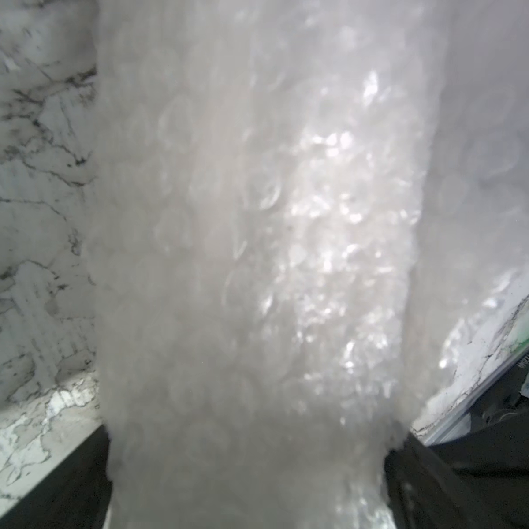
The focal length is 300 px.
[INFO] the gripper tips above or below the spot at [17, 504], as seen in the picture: Above.
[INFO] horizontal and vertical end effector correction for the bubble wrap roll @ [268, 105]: Right by 0.5 cm and up by 8.9 cm.
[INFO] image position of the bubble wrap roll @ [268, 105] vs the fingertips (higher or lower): Higher.
